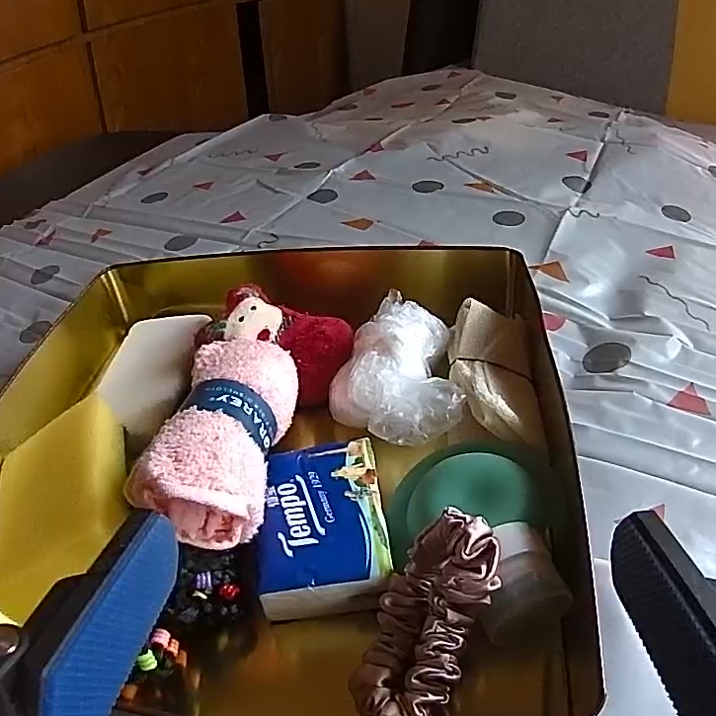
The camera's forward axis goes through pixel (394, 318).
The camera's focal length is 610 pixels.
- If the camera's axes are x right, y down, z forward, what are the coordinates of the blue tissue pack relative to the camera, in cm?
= [-2.7, 7.4, 22.9]
